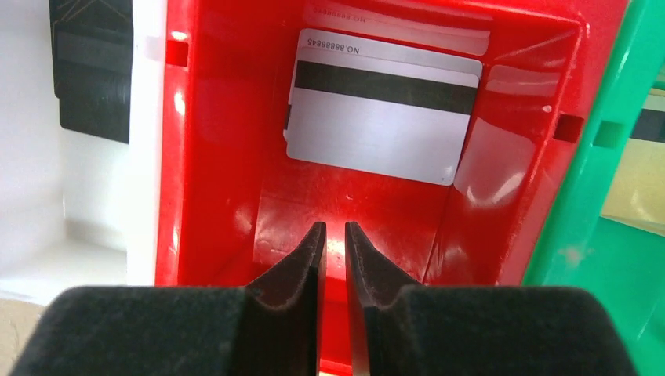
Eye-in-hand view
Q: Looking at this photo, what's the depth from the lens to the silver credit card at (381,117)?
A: Approximately 16.4 cm.
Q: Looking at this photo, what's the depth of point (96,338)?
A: Approximately 3.1 cm.
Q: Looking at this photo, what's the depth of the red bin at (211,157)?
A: Approximately 12.1 cm.
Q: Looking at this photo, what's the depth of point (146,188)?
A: Approximately 10.9 cm.
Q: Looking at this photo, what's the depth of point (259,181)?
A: Approximately 17.7 cm.
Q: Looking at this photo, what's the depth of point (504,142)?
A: Approximately 12.0 cm.
